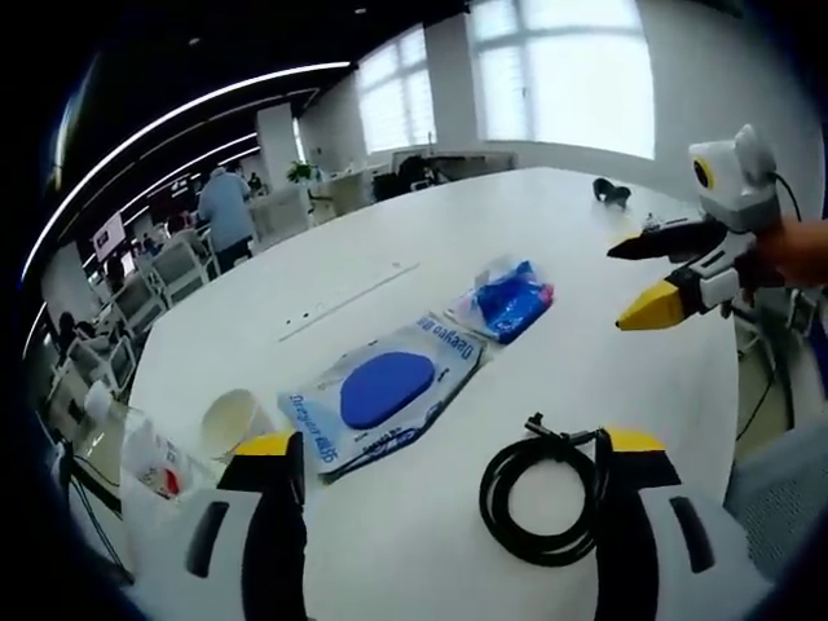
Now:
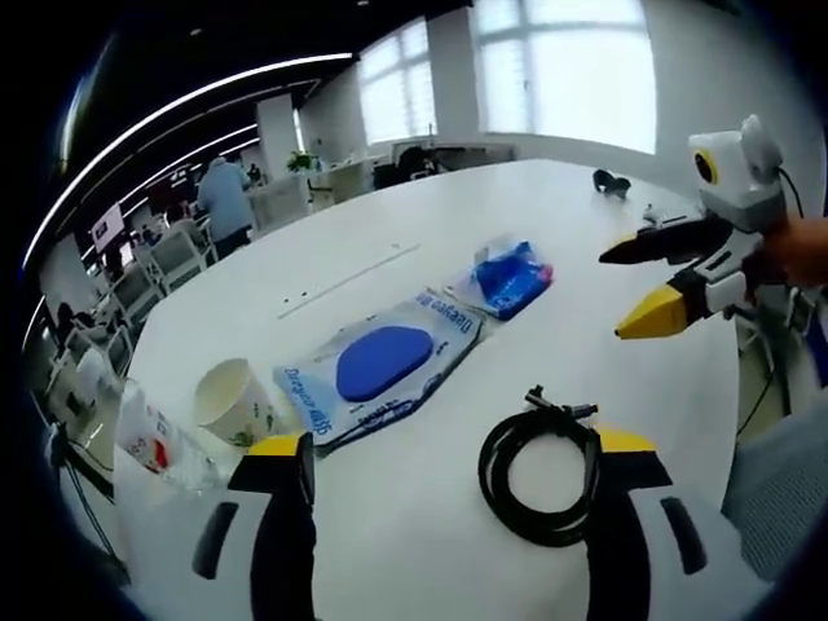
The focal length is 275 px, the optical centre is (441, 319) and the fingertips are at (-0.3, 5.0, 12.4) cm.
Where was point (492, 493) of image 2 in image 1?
[492, 518]
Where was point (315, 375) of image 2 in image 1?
[319, 402]
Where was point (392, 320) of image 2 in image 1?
[394, 345]
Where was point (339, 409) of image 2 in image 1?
[344, 437]
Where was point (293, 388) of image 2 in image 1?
[298, 415]
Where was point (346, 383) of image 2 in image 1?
[350, 410]
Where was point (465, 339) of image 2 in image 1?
[465, 366]
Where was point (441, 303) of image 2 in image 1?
[443, 329]
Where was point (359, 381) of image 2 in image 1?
[362, 408]
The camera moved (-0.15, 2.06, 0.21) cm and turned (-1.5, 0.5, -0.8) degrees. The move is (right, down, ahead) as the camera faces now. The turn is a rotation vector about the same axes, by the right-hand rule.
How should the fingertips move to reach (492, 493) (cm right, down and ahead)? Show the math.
Same point in image 1: (492, 518)
Lens distortion: too large to triangulate
Depth by eye ≈ 16.2 cm
Right of the camera ≈ 3.6 cm
Down from the camera ≈ 12.3 cm
Offset = (right, down, depth) − fingertips = (3.6, 12.3, 16.2) − (-0.3, 5.0, 12.4) = (3.9, 7.3, 3.8) cm
Between the fingers? no
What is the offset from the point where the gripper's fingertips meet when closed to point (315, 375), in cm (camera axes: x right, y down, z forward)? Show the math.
Same point in image 1: (319, 402)
Lens distortion: too large to triangulate
Depth by eye ≈ 26.0 cm
Right of the camera ≈ -13.1 cm
Down from the camera ≈ 5.9 cm
Offset = (right, down, depth) − fingertips = (-13.1, 5.9, 26.0) − (-0.3, 5.0, 12.4) = (-12.8, 0.9, 13.6) cm
Between the fingers? no
